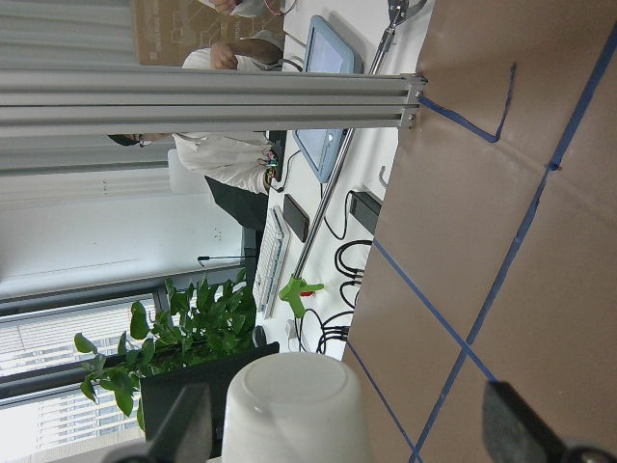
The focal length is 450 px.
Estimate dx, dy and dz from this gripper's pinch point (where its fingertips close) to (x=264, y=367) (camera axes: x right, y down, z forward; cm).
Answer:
(-3.0, -0.2, 2.2)

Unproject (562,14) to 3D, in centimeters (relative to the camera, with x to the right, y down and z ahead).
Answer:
(22.6, -19.4, 40.0)

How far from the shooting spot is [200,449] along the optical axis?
131mm

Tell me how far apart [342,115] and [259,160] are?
1.212 meters

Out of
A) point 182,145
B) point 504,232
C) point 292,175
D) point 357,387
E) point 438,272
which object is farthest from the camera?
point 182,145

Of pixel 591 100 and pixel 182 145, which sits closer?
pixel 591 100

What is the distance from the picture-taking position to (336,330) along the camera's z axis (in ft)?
3.174

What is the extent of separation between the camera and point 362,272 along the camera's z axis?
87.0cm

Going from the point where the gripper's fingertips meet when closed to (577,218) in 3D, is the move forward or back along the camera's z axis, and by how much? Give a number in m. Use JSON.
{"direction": "forward", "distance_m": 0.250}

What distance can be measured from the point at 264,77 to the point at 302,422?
405 millimetres

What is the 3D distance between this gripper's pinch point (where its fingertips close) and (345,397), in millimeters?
11

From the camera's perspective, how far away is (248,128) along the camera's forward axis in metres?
0.507

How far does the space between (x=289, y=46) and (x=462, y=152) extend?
76.4 cm

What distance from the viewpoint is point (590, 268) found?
404 mm

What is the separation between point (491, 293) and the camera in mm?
517

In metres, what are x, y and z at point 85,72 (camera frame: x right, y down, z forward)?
(-0.210, -0.148, 0.418)

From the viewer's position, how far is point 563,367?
44.0 centimetres

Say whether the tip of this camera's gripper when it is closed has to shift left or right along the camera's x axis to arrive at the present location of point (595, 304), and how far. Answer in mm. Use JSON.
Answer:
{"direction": "right", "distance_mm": 246}

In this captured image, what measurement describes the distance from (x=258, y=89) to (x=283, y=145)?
2.524 feet

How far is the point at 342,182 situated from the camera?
0.967 meters

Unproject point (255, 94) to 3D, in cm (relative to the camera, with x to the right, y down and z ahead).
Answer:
(-6.0, -15.0, 49.1)

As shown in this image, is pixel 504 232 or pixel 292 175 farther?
pixel 292 175

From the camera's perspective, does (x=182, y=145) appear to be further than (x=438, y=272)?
Yes

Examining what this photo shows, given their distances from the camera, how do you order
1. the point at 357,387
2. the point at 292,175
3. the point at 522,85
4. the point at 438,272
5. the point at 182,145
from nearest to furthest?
the point at 357,387
the point at 522,85
the point at 438,272
the point at 292,175
the point at 182,145

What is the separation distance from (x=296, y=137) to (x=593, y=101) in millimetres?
772

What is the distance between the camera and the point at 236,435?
0.163m

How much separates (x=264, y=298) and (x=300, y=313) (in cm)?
40.9
